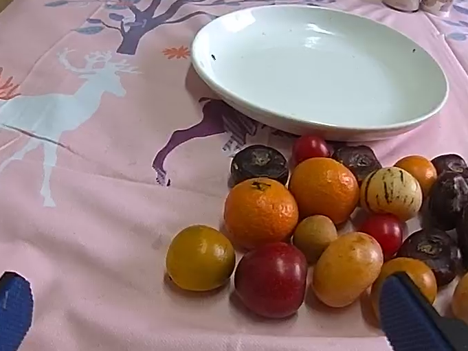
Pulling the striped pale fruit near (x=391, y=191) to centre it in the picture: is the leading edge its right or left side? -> left
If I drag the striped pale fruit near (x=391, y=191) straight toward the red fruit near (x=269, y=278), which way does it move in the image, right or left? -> left
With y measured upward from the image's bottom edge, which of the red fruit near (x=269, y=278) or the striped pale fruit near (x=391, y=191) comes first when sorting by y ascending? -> the red fruit
